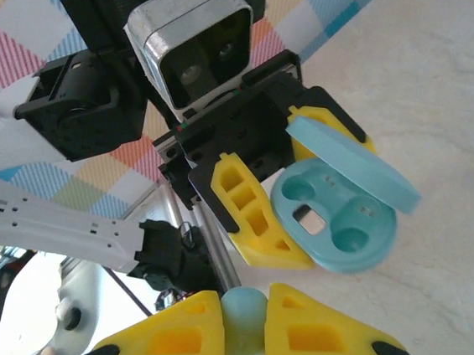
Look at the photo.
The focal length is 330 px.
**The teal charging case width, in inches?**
2.2 inches

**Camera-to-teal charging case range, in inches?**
5.5 inches

